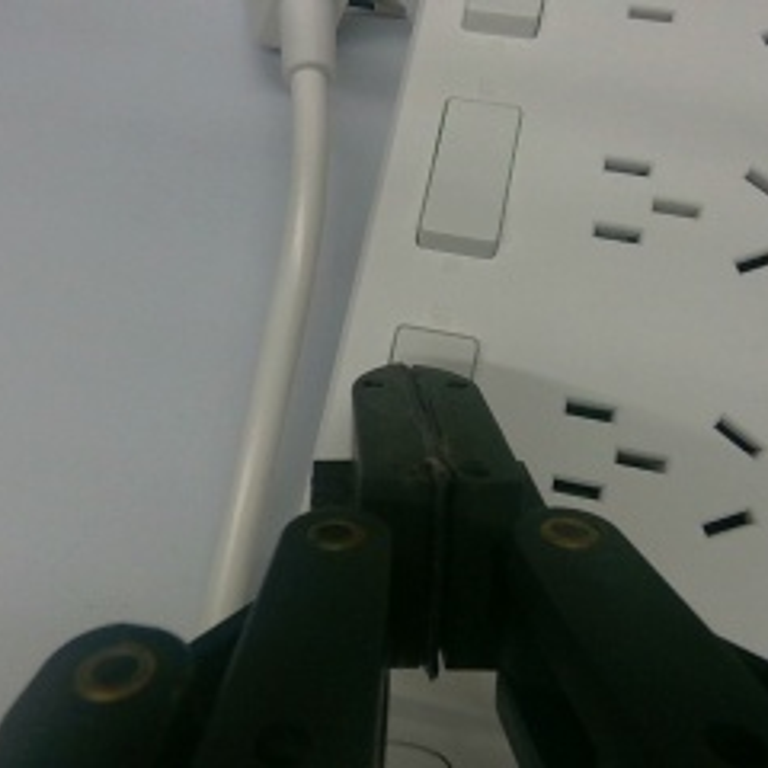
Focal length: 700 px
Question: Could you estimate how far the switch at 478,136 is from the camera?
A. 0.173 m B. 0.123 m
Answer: B. 0.123 m

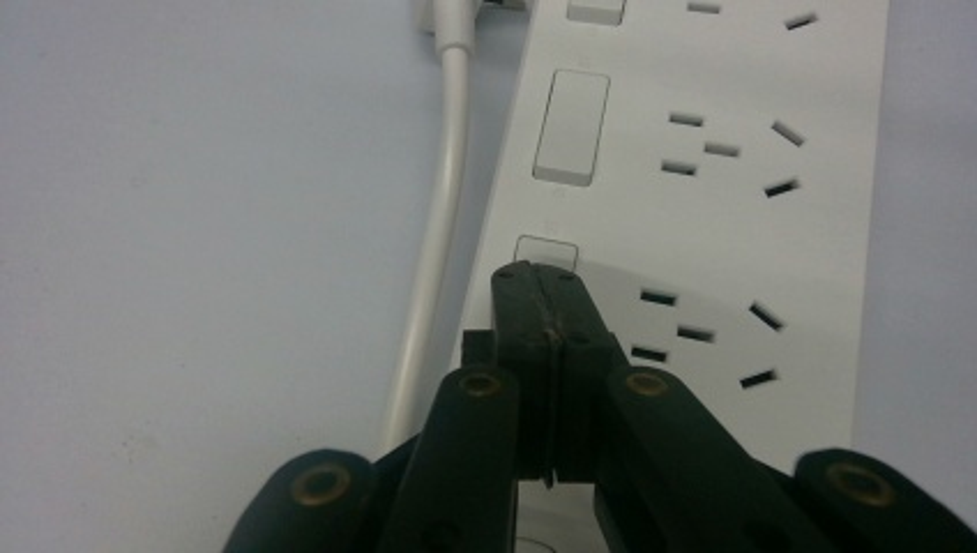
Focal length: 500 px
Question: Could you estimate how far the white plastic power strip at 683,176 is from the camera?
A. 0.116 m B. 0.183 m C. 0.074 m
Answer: A. 0.116 m

